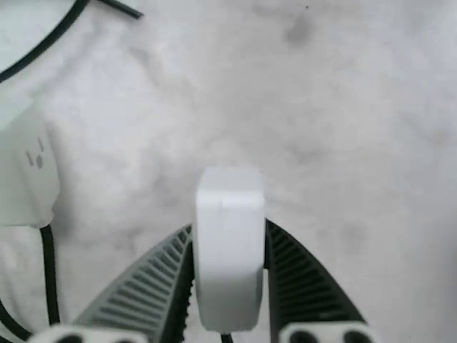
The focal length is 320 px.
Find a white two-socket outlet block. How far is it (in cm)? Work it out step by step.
Pixel: (29, 179)
Opposite edges: (29, 100), (29, 225)
Apparent span = 225 - 100 = 125 px
Real span ~ 5.2 cm
Distance from the camera = focal length * real span / apparent span = 320 * 5.2 / 125 = 13.3 cm
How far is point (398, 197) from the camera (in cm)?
14.6
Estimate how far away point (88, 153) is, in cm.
15.2
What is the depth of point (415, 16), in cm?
12.8
